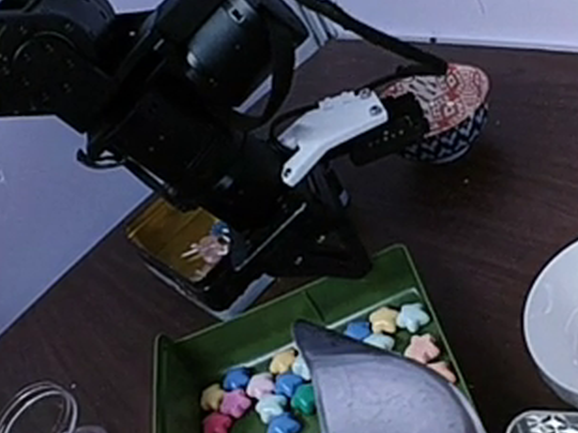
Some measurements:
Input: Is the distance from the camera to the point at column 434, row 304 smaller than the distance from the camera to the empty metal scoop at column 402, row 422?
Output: No
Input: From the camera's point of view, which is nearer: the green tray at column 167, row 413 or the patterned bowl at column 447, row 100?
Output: The green tray
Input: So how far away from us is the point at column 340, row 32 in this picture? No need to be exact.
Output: 939mm
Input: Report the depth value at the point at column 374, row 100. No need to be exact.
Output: 381mm
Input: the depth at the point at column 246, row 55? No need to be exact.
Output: 321mm
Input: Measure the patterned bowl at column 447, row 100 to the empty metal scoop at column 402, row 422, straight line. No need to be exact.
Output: 518mm
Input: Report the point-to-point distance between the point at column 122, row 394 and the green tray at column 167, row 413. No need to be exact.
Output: 131mm
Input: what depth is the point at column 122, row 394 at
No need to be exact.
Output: 540mm
